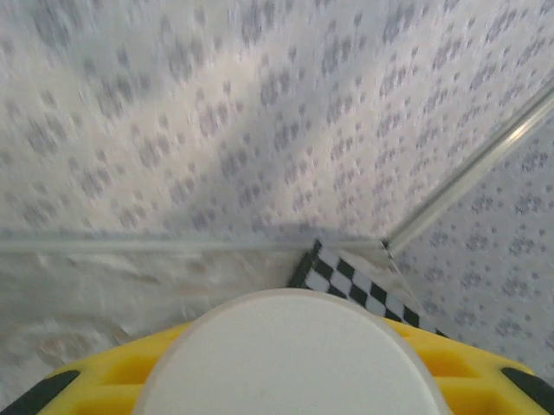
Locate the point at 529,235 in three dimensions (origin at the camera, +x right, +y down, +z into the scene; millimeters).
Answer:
(495, 55, 670)

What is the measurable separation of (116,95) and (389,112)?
39.4 cm

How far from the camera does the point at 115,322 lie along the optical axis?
430mm

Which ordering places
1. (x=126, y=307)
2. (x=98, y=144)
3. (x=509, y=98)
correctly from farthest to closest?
(x=509, y=98) > (x=126, y=307) > (x=98, y=144)

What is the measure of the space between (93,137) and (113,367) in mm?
389

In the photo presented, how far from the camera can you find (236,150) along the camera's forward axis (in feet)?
1.595

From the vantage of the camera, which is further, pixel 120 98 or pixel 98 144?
pixel 98 144

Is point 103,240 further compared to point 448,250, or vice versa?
point 448,250

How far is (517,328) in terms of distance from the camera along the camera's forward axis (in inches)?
26.62

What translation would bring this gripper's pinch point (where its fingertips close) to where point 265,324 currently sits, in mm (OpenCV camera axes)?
(-5, -10, -21)

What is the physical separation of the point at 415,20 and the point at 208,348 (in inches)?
19.12

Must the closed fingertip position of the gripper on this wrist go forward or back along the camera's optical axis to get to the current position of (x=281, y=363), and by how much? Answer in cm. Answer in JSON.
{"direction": "back", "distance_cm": 2.8}

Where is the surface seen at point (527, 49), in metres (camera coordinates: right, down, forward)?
(0.403, -0.259, 0.549)

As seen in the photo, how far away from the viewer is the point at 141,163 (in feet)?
1.452

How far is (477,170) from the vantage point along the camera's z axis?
74.5cm

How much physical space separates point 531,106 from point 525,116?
1.9 centimetres

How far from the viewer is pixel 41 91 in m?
0.332

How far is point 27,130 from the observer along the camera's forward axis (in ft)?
1.165

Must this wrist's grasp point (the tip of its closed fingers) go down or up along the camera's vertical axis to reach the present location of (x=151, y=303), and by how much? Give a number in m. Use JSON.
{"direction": "down", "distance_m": 0.098}

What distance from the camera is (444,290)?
806 mm

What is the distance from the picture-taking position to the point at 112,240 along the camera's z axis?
20.09 inches

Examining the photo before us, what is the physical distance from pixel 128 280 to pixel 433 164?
62.2cm

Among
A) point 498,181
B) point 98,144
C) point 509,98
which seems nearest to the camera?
point 98,144

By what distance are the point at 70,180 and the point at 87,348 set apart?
0.675ft

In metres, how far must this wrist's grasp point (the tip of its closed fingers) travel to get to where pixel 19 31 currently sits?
0.354

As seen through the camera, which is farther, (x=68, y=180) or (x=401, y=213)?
(x=401, y=213)

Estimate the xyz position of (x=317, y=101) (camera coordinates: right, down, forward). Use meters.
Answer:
(0.050, -0.148, 0.470)
